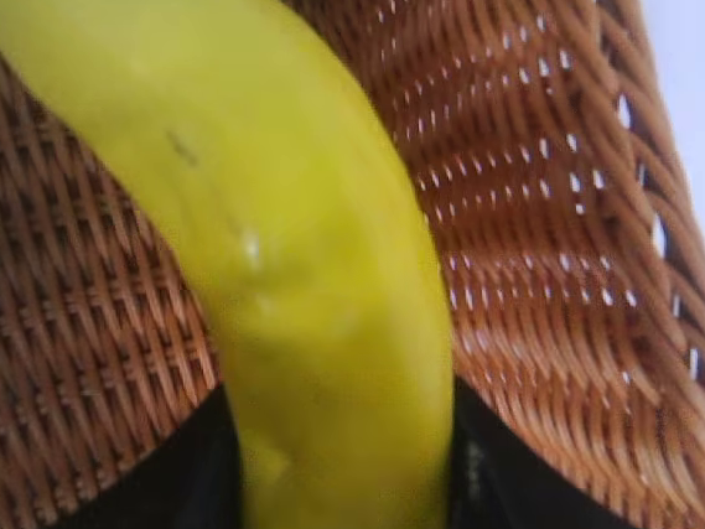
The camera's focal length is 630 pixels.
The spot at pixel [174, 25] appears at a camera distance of 3.1 inches.
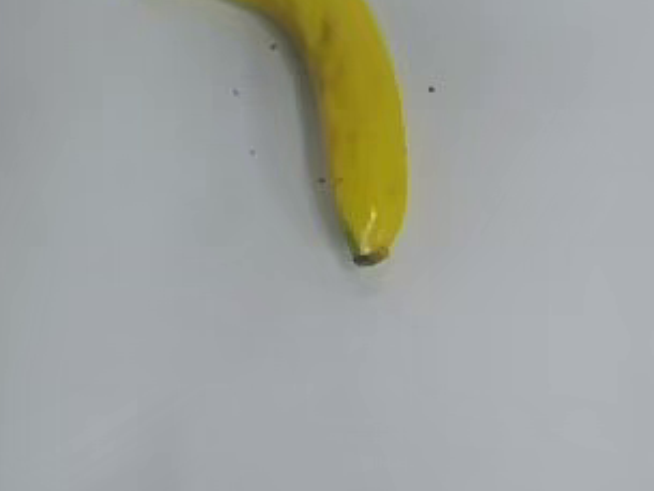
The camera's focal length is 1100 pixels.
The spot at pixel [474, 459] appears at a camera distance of 16.0 inches.
